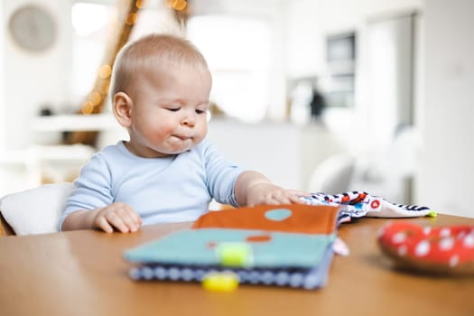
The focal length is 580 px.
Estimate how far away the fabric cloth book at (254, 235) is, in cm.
55.1
